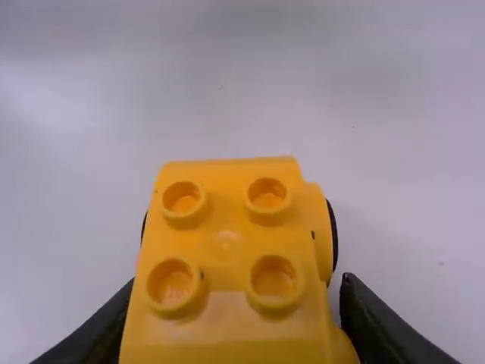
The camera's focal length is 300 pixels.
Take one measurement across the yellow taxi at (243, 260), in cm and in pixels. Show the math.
Real size ≈ 5.0 cm
Edges: (139, 260), (333, 260)
Apparent size = 333 − 139 = 194 px
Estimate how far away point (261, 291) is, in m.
0.06
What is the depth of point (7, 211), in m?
0.14
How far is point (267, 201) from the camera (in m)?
0.07
